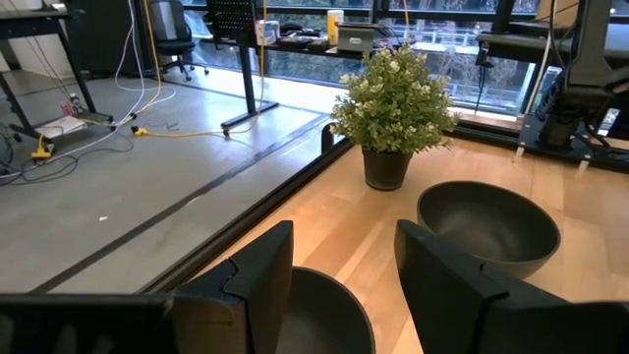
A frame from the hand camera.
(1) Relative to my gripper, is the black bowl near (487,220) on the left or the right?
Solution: Should be right.
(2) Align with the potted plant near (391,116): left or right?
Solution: The answer is right.
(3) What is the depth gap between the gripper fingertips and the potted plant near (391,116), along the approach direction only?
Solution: 34.7 centimetres in the pointing direction.
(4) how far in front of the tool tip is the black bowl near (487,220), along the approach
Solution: Still 29.2 centimetres.
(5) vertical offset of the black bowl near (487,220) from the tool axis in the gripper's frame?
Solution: Go 14.5 centimetres down.
